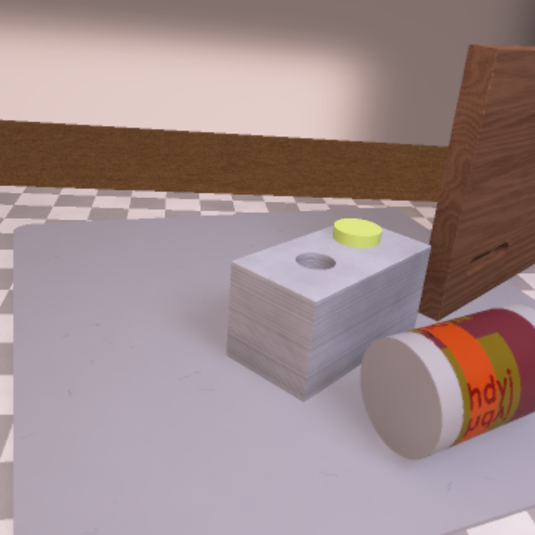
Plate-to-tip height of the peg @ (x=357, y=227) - 0.9 centimetres
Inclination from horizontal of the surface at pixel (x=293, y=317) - 90°
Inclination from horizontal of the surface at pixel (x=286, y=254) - 0°
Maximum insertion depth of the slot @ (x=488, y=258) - 1.3 centimetres
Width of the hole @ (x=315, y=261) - 2.6 centimetres
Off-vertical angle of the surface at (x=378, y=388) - 0°
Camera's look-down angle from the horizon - 25°
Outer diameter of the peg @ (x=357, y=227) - 3.5 centimetres
